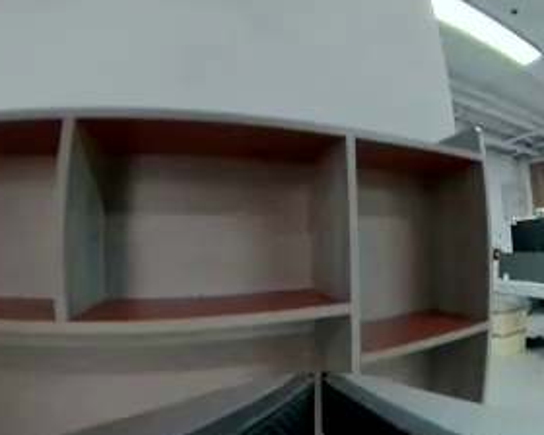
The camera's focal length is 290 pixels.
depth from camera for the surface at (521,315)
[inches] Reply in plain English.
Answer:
From where the picture was taken, the surface at (521,315) is about 80.1in away.
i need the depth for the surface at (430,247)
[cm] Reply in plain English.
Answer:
The depth of the surface at (430,247) is 49.4cm.
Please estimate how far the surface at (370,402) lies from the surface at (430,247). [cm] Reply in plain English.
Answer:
As the crow flies, the surface at (370,402) to the surface at (430,247) is 49.7cm.
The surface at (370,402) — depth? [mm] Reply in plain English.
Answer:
Relative to the camera, the surface at (370,402) sits at a depth of 75mm.
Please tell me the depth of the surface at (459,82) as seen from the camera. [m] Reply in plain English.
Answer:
The camera is separated from the surface at (459,82) by 2.463m.
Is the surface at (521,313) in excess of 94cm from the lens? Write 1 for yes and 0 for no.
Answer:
1
